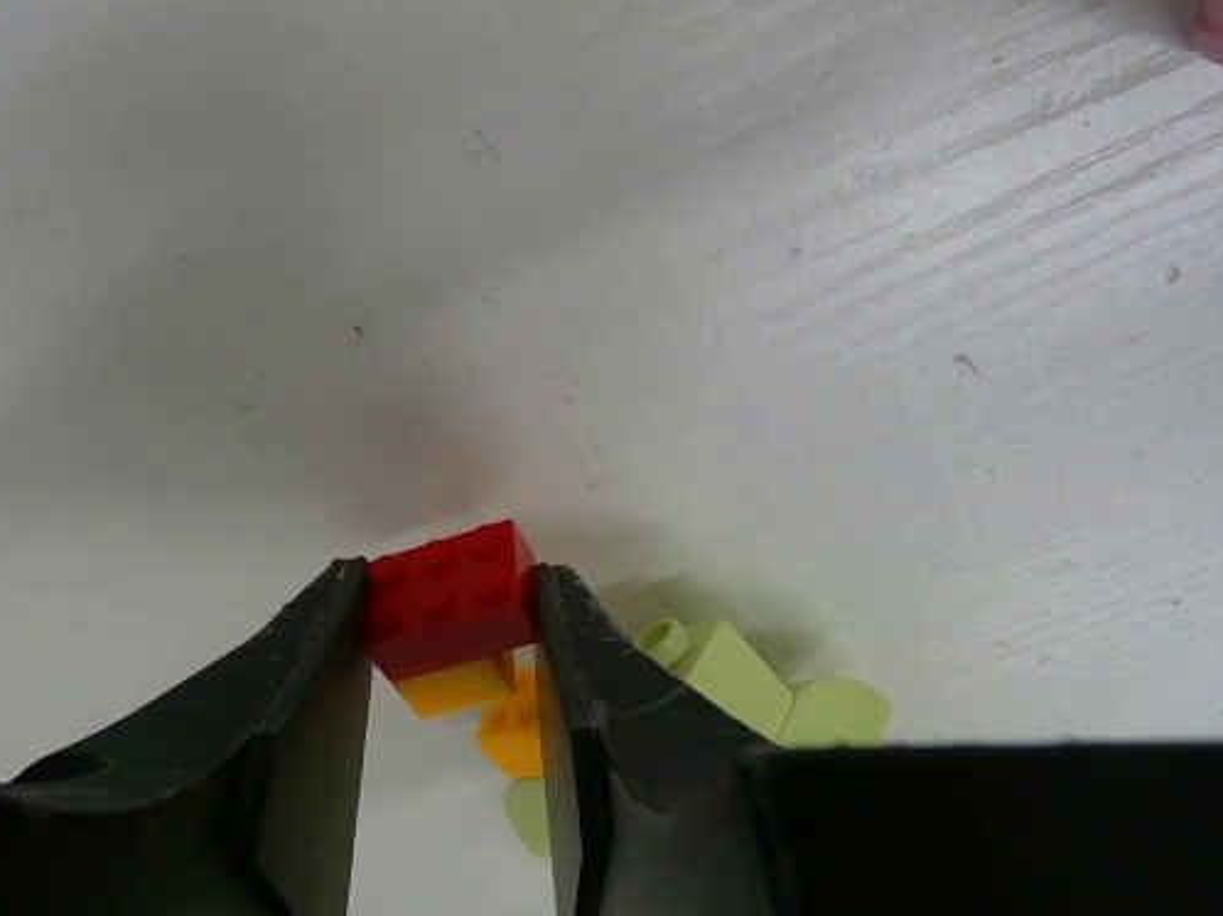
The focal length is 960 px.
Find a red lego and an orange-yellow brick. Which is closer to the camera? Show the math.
Red lego: at (450, 600), depth ≈ 13.7 cm
Orange-yellow brick: at (512, 728), depth ≈ 16.4 cm
Compare the depths: 13.7 < 16.4
Closer to the camera: red lego
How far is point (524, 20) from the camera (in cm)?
12.2
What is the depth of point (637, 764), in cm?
7.2
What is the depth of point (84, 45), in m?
0.13
